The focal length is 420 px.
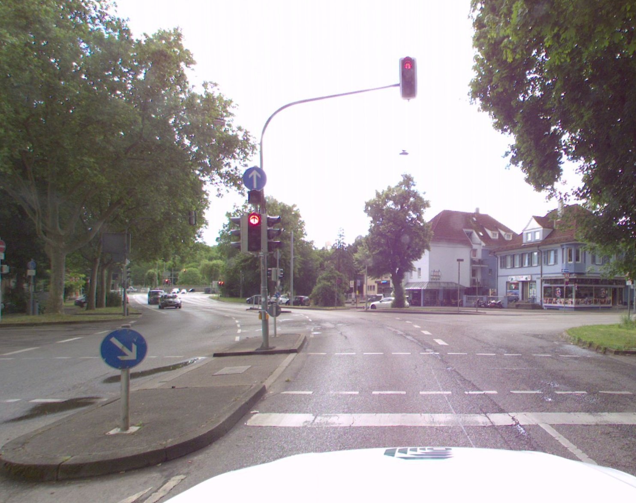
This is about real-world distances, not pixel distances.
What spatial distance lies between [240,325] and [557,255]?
35241 mm

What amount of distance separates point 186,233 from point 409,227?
1905 centimetres

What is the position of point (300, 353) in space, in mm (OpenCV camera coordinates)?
(-358, 2500, 10558)

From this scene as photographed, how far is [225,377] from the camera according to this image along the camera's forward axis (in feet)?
25.3

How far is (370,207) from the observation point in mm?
36440

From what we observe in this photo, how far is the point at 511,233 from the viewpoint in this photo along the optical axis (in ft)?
193

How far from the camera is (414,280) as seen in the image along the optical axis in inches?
2317

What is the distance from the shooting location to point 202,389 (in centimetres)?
632

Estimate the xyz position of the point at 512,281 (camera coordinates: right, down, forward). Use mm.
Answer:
(24226, 3486, 47809)

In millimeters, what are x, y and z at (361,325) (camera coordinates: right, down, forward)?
(2077, 3376, 19147)

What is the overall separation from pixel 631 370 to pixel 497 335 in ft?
22.8

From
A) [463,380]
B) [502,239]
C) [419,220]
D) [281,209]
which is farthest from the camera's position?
[281,209]

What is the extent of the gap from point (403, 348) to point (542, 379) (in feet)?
15.0

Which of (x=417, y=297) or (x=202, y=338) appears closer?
(x=202, y=338)

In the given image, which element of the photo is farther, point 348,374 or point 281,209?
point 281,209

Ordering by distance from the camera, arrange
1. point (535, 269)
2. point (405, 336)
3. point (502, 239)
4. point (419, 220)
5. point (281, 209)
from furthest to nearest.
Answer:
point (281, 209), point (502, 239), point (535, 269), point (419, 220), point (405, 336)

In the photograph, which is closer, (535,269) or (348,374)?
(348,374)

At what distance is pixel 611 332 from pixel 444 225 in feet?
150

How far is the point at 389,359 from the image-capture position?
9063mm

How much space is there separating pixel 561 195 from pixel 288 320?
15.5 m

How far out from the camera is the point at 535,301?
43.5 m

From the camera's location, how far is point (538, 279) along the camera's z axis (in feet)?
142

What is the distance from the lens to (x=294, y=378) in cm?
741
